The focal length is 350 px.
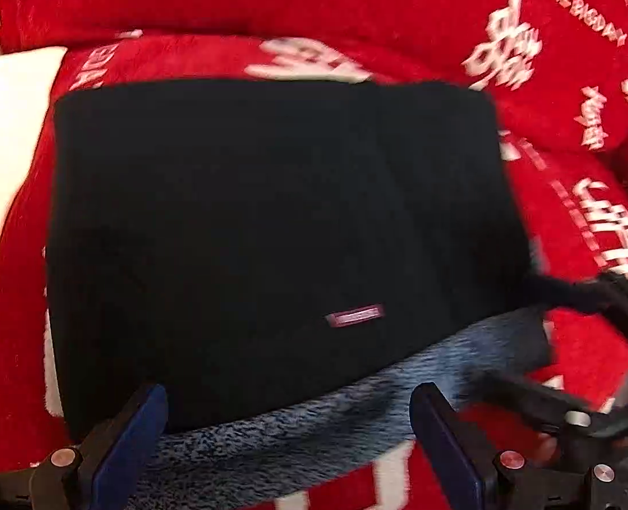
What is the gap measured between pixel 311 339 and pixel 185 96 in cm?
13.4

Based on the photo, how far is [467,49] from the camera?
1.433 ft

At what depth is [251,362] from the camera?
0.115 meters

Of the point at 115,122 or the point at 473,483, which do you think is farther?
the point at 115,122

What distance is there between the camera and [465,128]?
206 millimetres

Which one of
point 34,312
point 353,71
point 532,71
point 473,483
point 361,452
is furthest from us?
point 532,71

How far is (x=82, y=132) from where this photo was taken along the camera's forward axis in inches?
5.38

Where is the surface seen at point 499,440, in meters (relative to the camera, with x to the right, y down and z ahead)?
(0.130, 0.122, 0.194)

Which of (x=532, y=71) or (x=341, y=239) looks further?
(x=532, y=71)

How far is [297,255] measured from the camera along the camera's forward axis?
0.136 meters

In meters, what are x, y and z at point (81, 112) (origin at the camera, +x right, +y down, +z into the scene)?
(-0.115, -0.076, 0.141)

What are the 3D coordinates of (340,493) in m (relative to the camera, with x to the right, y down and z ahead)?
(0.016, 0.124, 0.155)

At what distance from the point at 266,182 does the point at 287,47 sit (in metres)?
0.331

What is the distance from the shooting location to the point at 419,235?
16.2 centimetres

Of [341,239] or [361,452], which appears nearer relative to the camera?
[361,452]

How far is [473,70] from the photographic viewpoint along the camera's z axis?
1.565ft

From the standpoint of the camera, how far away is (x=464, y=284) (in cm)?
16.4

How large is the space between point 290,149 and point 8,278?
16.9 cm

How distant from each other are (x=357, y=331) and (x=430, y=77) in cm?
44.7

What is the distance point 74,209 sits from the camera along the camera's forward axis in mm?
120

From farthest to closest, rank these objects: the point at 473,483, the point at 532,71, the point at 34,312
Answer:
1. the point at 532,71
2. the point at 34,312
3. the point at 473,483

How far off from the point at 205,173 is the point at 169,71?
0.219 m

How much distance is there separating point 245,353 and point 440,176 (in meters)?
0.137
